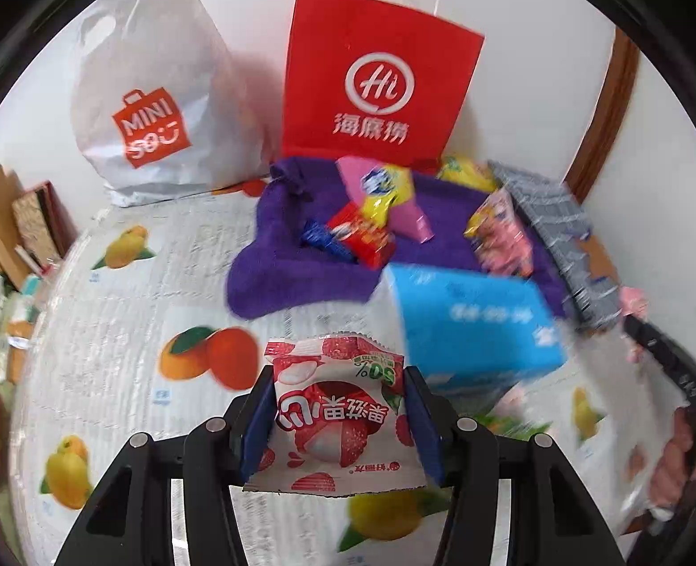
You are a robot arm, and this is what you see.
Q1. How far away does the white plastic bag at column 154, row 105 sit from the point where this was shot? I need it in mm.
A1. Approx. 191 millimeters

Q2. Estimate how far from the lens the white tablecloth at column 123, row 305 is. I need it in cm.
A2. Approx. 18.8 centimeters

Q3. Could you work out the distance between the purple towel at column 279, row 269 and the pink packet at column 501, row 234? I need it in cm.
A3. Approx. 23.7 centimeters

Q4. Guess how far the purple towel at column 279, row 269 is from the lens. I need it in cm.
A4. Approx. 20.0 centimeters

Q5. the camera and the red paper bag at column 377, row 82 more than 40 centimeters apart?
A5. No

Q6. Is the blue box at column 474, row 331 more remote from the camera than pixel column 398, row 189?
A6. No

